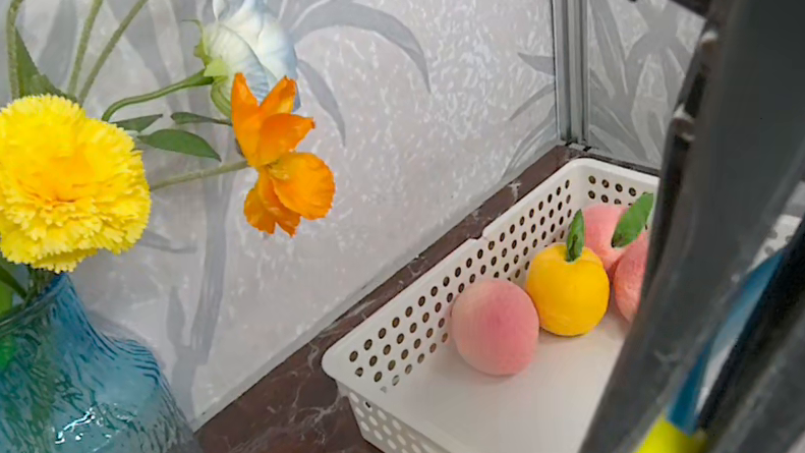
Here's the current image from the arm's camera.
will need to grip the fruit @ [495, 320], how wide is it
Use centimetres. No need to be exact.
7 cm
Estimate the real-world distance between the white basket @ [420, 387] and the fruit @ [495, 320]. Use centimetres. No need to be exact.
9 cm
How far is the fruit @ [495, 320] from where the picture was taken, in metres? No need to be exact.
0.54 m
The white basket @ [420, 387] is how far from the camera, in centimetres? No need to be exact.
57 cm
